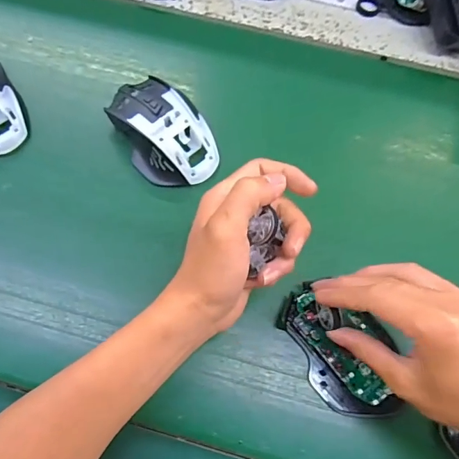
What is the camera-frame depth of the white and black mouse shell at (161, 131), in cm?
36.9
